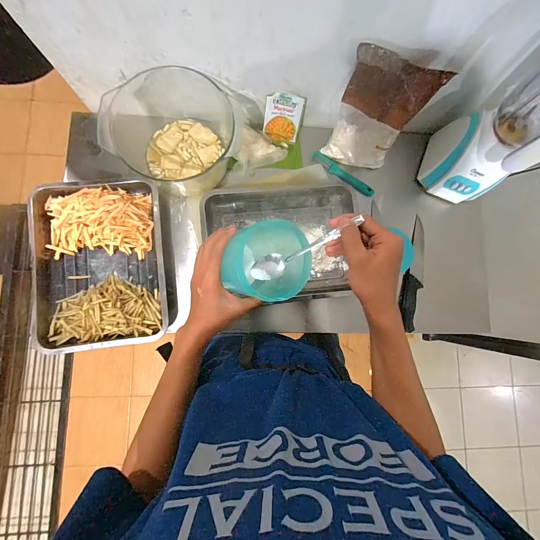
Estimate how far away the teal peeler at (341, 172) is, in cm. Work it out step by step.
Edge pixels: (313, 154), (372, 196)
True size ≈ 17.8 cm
Size in pixels = √((372 − 313)² + (196 − 154)²) = 72 px
Focal length ≈ 270 px
Distance from the camera = focal length × true size / size in pixels = 270 × 17.8 / 72 = 66.8 cm
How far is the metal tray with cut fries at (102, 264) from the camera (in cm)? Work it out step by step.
Edge pixels: (96, 183), (96, 349)
True size ≈ 35.5 cm
Size in pixels = 349 − 183 = 166 px
Distance from the camera = focal length × true size / size in pixels = 270 × 35.5 / 166 = 57.7 cm
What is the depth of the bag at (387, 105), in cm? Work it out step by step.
Edge pixels: (394, 50), (353, 166)
True size ≈ 25.0 cm
Size in pixels = √((394 − 353)² + (166 − 50)²) = 123 px
Distance from the camera = focal length × true size / size in pixels = 270 × 25.0 / 123 = 54.9 cm
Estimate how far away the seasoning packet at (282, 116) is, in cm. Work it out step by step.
Edge pixels: (285, 91), (285, 147)
True size ≈ 12.9 cm
Size in pixels = 147 − 91 = 56 px
Distance from the camera = focal length × true size / size in pixels = 270 × 12.9 / 56 = 62.2 cm
